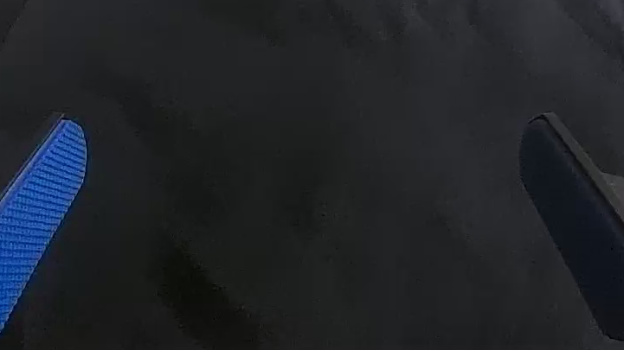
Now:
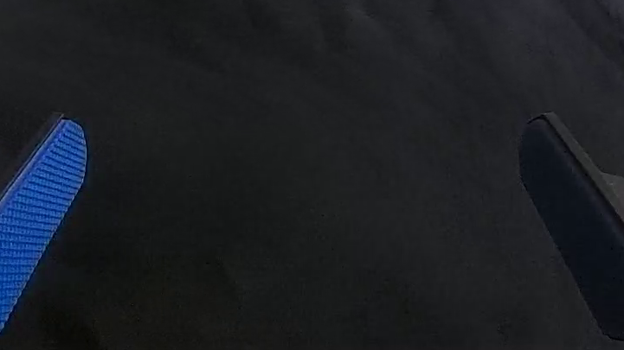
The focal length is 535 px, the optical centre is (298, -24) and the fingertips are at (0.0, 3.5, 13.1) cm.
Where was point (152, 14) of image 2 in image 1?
[253, 10]
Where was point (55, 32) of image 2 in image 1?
[173, 22]
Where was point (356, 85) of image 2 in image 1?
[412, 71]
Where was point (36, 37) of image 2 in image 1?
[156, 26]
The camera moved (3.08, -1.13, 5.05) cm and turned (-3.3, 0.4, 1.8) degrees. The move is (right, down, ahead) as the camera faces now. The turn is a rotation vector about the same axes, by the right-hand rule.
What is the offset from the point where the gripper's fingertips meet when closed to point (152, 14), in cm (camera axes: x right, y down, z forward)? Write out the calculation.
In image 1: (253, 10)
Lens distortion: small
With the camera's turn undone = (253, 10) rotated by (3.3, -0.4, -1.8) degrees = (250, -19)
Shift in x = 250 − 152 = 98 px
Pixels from centre = 250 − 298 = -48 px
Depth = (focal length × move right − pixels from centre × move ahead) ÷ shift = (535 × 3.08 − (-48) × 5.05) ÷ 98 = (1647.8 − (-242.4)) ÷ 98 = 1890.2 ÷ 98 = 19.3 cm
Right of the camera = (x − centre x) × depth ÷ focal length = (152 − 298) × 19.3 ÷ 535 = -5.3 cm
Down from the camera = (y − centre y) × depth ÷ focal length = (14 − (-24)) × 19.3 ÷ 535 = 1.4 cm
Offset = (right, down, depth) − fingertips = (-5.3, 1.4, 19.3) − (0.0, 3.5, 13.1) = (-5.3, -2.1, 6.2) cm
Between the fingers? no
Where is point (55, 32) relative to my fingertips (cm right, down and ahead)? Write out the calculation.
In image 1: (173, 22)
Lens distortion: too large to triangulate
Depth ≈ 17.5 cm
Right of the camera ≈ -8.6 cm
Down from the camera ≈ 2.0 cm
Offset = (right, down, depth) − fingertips = (-8.6, 2.0, 17.5) − (0.0, 3.5, 13.1) = (-8.6, -1.5, 4.4) cm
Between the fingers? no
